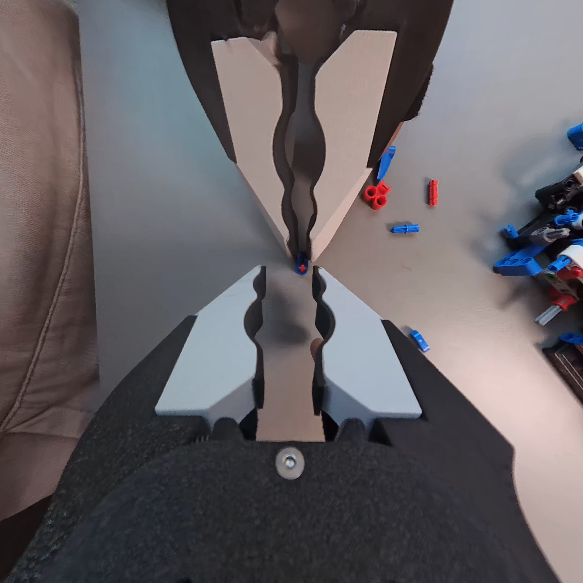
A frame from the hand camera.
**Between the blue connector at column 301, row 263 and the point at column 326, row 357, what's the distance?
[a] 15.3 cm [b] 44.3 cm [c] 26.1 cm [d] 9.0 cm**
[d]

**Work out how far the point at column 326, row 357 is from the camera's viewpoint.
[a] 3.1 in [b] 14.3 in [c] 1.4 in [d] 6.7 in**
[a]

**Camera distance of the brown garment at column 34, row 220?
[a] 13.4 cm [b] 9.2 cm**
[a]

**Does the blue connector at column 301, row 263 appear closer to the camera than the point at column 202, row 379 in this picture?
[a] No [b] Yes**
[a]

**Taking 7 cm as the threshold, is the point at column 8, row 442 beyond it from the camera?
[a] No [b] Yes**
[b]

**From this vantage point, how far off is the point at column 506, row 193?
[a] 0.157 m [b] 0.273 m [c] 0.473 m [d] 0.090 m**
[a]

